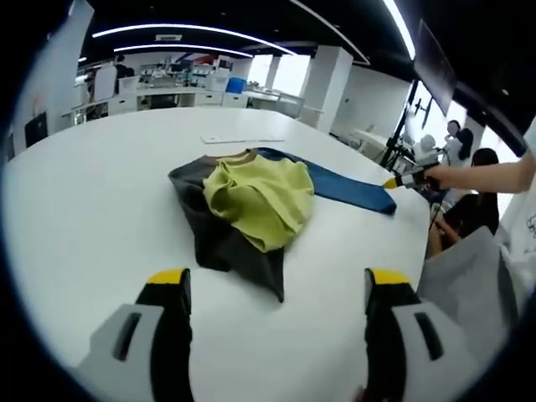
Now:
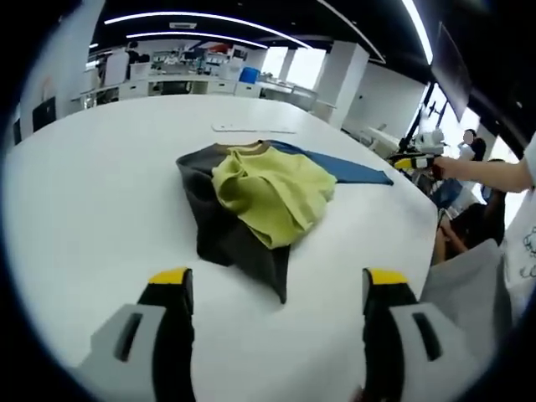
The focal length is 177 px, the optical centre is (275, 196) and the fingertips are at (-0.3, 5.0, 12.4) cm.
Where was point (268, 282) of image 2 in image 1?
[266, 284]
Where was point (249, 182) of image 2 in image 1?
[239, 192]
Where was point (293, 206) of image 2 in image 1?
[282, 210]
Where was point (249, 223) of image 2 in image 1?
[242, 229]
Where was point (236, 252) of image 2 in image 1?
[233, 258]
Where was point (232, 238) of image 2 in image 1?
[228, 245]
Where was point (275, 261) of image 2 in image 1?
[270, 264]
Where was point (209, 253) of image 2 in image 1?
[208, 261]
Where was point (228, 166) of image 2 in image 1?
[217, 177]
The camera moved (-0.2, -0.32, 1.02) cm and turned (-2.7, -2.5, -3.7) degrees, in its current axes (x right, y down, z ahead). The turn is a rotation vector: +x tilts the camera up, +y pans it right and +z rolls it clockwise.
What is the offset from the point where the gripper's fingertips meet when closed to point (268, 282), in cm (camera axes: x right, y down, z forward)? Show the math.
Match in image 1: (266, 284)
Lens distortion: small
With the camera's turn undone = (266, 284) rotated by (2.7, 2.5, 3.7) degrees = (269, 273)
Disparity in y = 273 − 282 = -9 px, too small to triangulate
Depth by eye ≈ 17.3 cm
Right of the camera ≈ -0.7 cm
Down from the camera ≈ 9.2 cm
Offset = (right, down, depth) − fingertips = (-0.7, 9.2, 17.3) − (-0.3, 5.0, 12.4) = (-0.4, 4.2, 4.9) cm
If I closed now, would that point be between the fingertips? no
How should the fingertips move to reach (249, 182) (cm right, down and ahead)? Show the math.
Match in image 1: (239, 192)
Lens distortion: small
With the camera's turn undone = (239, 192) rotated by (2.7, 2.5, 3.7) degrees = (247, 182)
Disparity in x = 247 − 249 = -2 px, too small to triangulate
Depth by eye ≈ 20.9 cm
Right of the camera = (x − centre x) × depth ÷ focal length = (249 − 275) × 20.9 ÷ 177 = -3.1 cm
Down from the camera = (y − centre y) × depth ÷ focal length = (182 − 196) × 20.9 ÷ 177 = -1.7 cm
Offset = (right, down, depth) − fingertips = (-3.1, -1.7, 20.9) − (-0.3, 5.0, 12.4) = (-2.8, -6.7, 8.5) cm
If I closed now, would that point be between the fingertips? no
